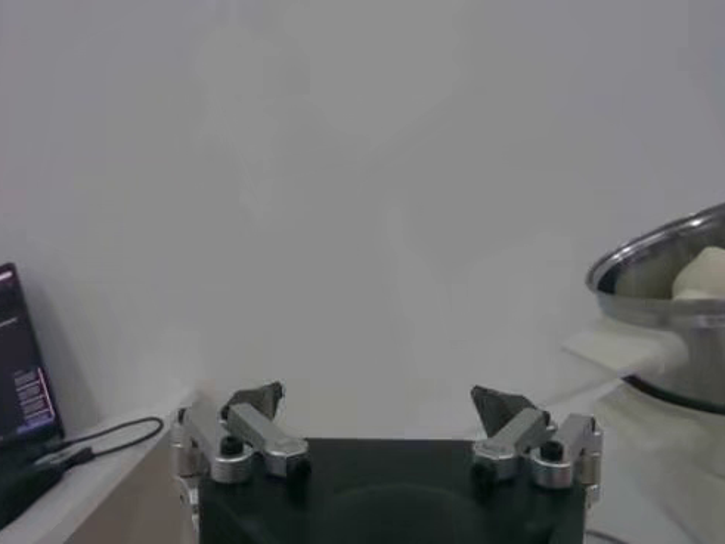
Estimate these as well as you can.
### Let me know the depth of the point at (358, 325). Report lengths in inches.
26.9 inches

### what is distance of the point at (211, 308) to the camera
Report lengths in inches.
27.3 inches

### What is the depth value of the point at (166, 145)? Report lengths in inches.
26.5 inches

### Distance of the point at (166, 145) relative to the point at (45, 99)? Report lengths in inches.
7.3 inches

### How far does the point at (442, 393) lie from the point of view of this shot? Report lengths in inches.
27.0 inches

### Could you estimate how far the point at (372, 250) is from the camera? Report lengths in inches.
26.5 inches

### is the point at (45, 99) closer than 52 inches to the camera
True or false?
True

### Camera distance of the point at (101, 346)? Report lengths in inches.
27.8 inches

